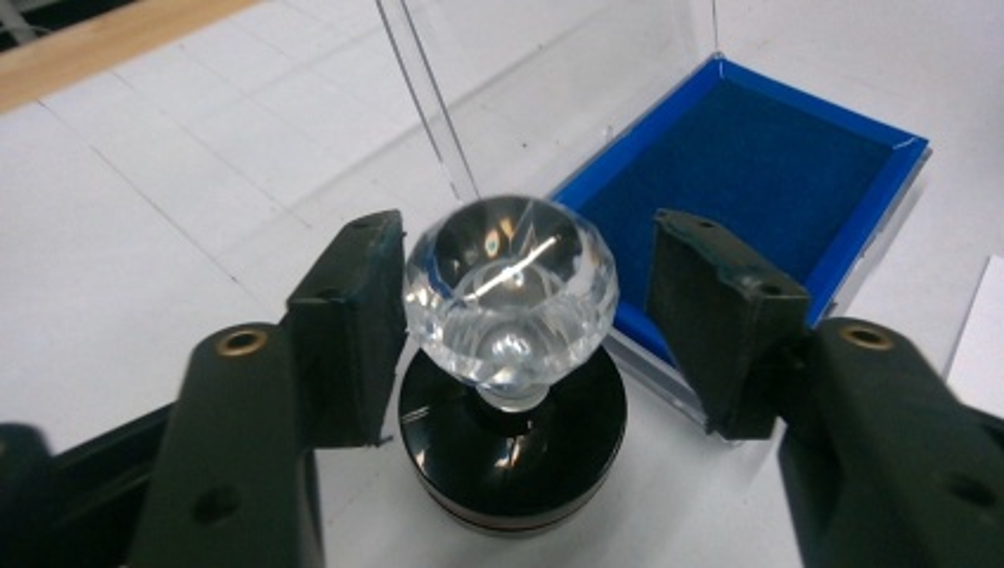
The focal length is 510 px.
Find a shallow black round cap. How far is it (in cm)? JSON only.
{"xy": [515, 467], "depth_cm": 10.8}
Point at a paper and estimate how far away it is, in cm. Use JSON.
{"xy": [976, 363], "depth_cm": 14.6}
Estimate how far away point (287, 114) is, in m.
0.215
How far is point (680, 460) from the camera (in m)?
0.131
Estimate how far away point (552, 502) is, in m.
0.106
